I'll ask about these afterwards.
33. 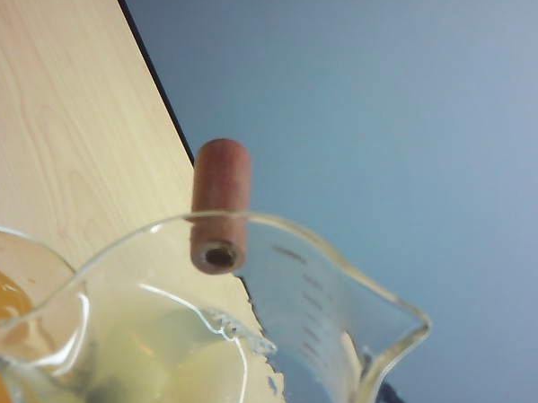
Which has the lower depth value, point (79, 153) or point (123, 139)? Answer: Point (79, 153).
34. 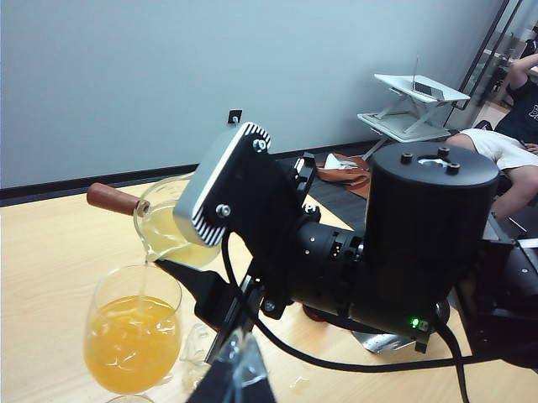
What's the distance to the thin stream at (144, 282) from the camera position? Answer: 12.4 inches.
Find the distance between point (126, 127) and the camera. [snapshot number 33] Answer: 18.8 inches.
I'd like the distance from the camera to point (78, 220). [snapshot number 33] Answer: 14.7 inches.
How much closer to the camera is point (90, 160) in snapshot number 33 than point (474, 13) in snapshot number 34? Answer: 116.1 inches.
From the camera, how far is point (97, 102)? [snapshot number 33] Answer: 17.8 inches.
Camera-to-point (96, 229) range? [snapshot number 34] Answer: 25.0 inches.
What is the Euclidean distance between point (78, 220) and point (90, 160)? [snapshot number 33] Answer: 2.8 inches.
